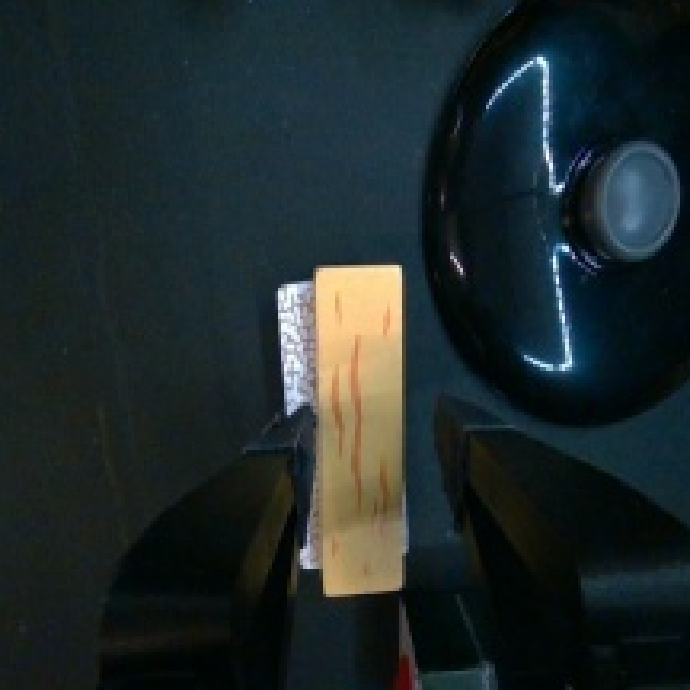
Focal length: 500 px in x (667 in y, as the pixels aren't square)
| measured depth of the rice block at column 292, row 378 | 16.3 centimetres. |
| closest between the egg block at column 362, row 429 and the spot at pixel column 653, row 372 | The egg block at column 362, row 429. |
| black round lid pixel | column 595, row 196 |
